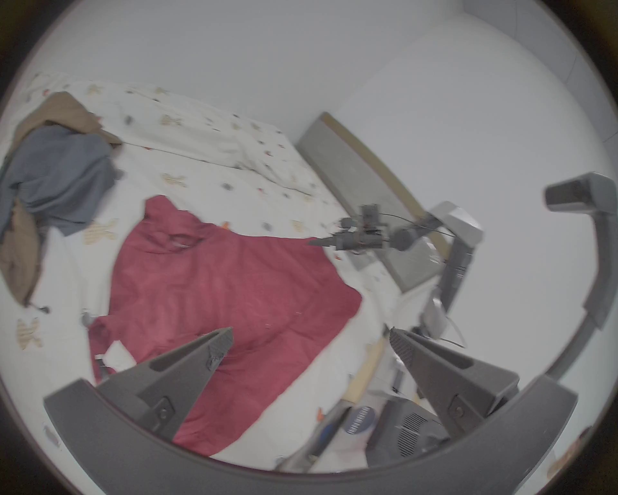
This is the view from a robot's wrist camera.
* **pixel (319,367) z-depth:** 0.35 metres
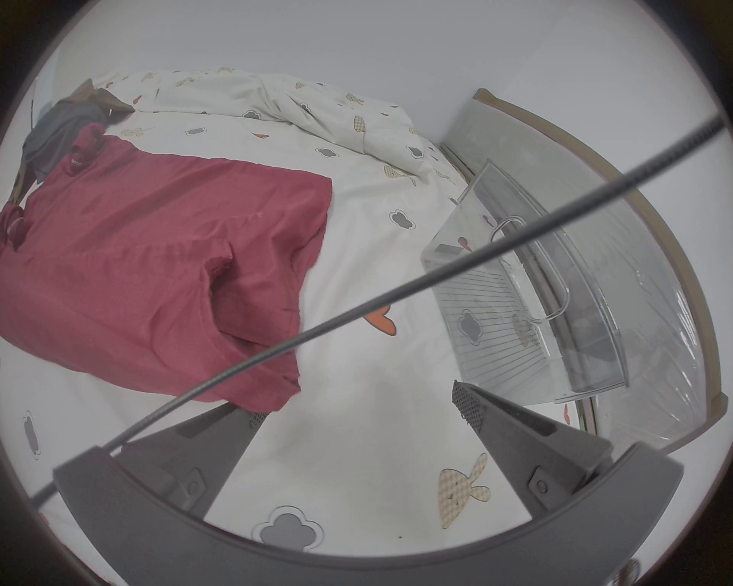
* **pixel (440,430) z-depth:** 0.15 metres
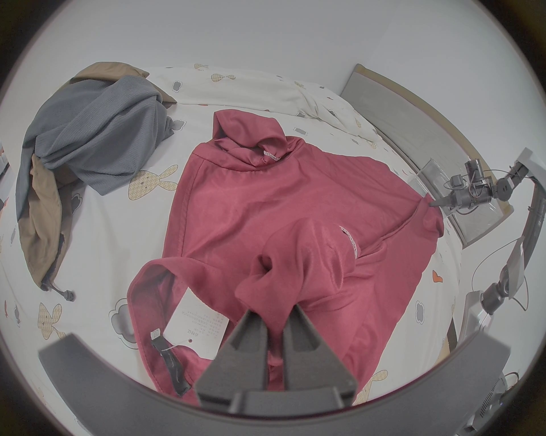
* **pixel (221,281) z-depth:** 0.12 metres
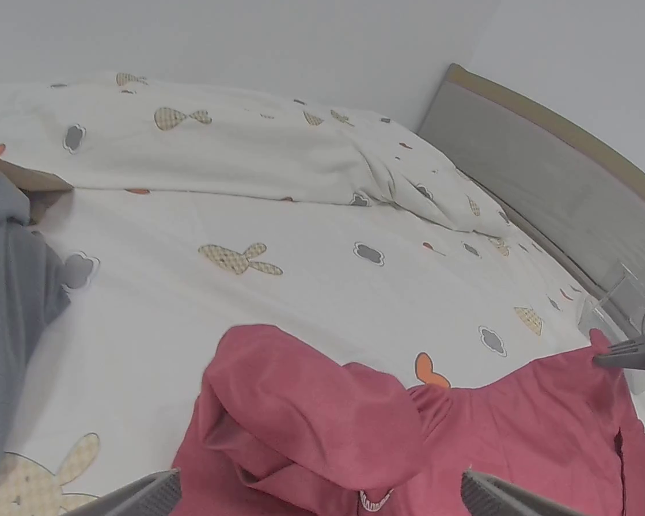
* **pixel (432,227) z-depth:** 0.57 metres
